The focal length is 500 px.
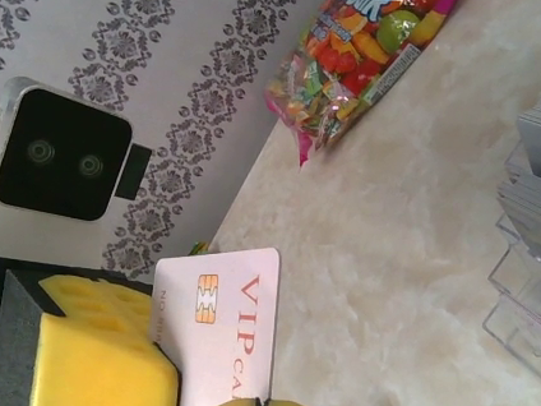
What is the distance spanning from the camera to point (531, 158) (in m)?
0.230

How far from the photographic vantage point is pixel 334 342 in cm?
40.7

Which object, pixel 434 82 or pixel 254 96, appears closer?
pixel 434 82

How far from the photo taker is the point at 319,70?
1.760 feet

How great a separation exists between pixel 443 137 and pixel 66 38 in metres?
0.435

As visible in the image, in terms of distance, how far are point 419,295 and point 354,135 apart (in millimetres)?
202

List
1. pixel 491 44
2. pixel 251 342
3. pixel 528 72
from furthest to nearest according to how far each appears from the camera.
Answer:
pixel 491 44
pixel 528 72
pixel 251 342

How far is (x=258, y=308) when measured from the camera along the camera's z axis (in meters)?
0.099

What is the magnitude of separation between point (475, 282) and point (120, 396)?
278mm

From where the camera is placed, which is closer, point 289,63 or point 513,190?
point 513,190

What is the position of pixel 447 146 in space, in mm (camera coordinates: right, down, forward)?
(142, -45, 409)

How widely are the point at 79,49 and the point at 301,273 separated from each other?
1.223ft

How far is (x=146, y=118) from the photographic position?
2.124 feet

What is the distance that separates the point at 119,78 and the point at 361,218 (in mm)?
359

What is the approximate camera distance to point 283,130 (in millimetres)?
637

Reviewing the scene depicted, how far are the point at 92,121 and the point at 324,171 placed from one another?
369 millimetres

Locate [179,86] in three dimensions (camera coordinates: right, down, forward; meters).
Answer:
(-0.118, -0.150, 0.658)

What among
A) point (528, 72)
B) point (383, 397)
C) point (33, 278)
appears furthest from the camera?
point (528, 72)

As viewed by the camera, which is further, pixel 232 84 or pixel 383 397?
pixel 232 84

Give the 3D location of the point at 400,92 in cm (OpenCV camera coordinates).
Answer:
(12.3, -10.4, 48.7)

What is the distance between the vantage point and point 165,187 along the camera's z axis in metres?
0.679

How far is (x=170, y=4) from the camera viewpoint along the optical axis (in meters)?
0.631

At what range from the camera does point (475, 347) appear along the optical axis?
1.025 feet
